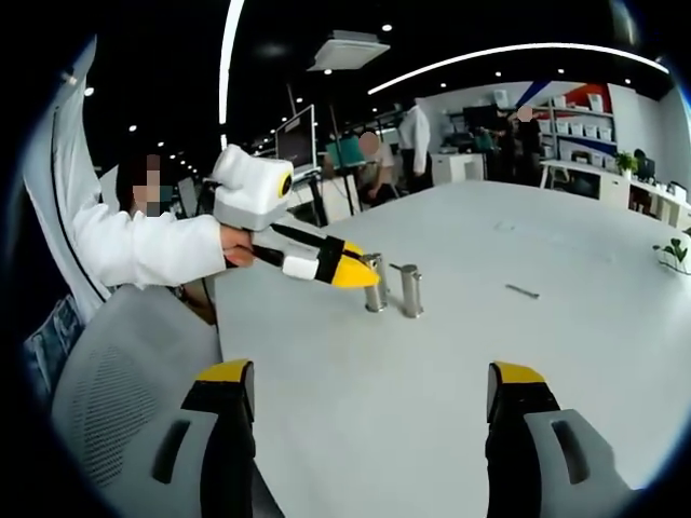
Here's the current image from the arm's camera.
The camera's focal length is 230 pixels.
Operator: What margin of depth does the spot at pixel (180, 182) have over the spot at pixel (243, 401)? (in cm)
Robot: 368.5 centimetres
Operator: If you measured straight from the spot at pixel (308, 308) to the spot at pixel (524, 336) with a ruler, what would you get? (in cm)
Robot: 29.4 centimetres
Operator: I'd like to know the distance between the spot at pixel (501, 251) and the spot at pixel (257, 158). (in cm)
Robot: 40.4 centimetres
Operator: Work out how far the spot at pixel (501, 251) is from the camera's viewpoint. (in cm)
Robot: 36.0 centimetres
